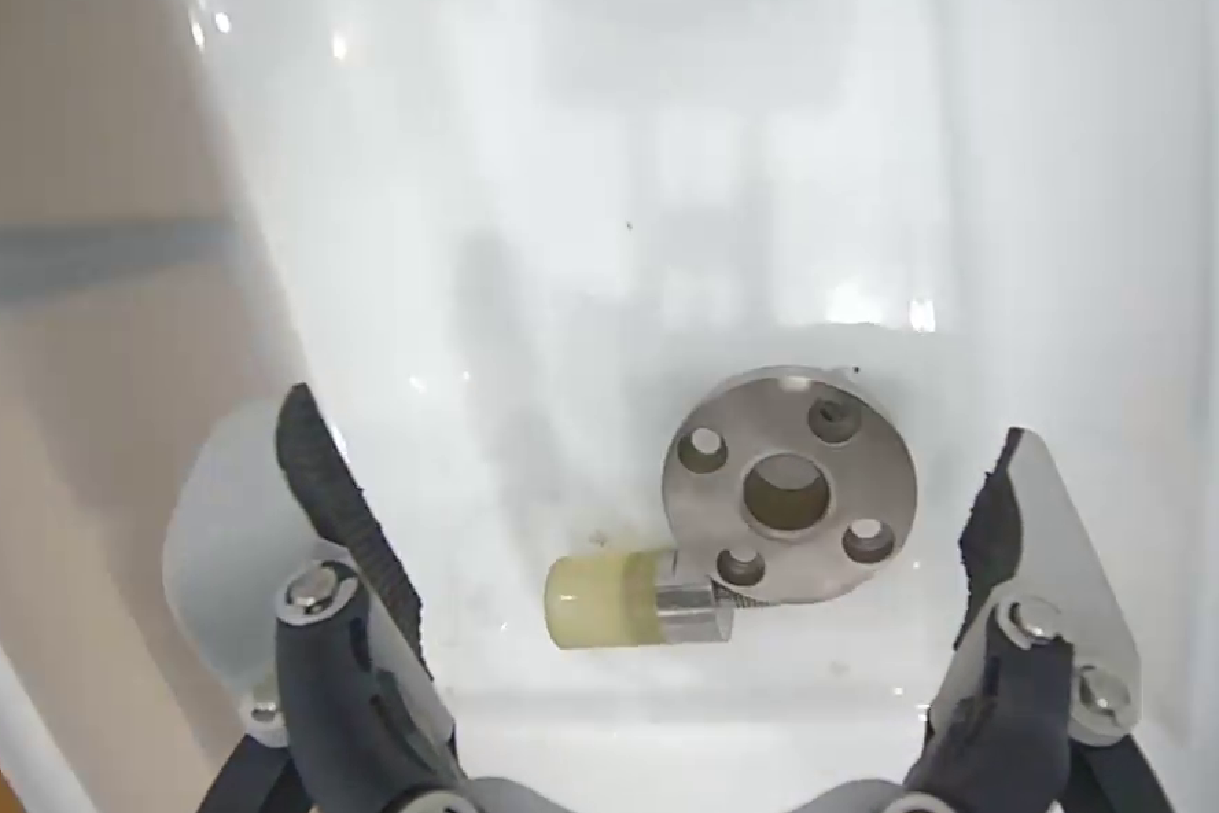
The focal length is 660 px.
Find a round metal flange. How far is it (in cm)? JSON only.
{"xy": [787, 501], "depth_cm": 14.9}
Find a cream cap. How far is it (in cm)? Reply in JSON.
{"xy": [634, 603], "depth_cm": 17.0}
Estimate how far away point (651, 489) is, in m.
0.175
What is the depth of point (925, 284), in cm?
14.7
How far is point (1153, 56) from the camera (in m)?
0.123
